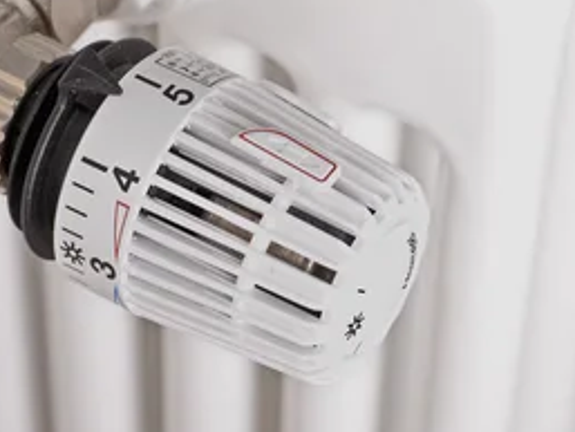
the ribbed dial grip at (240, 220) len: 66 mm.
lens-to-ribbed dial grip at (240, 220) distance: 554 mm.
the ribbed dial grip at (240, 220) width, estimated: 47 mm.
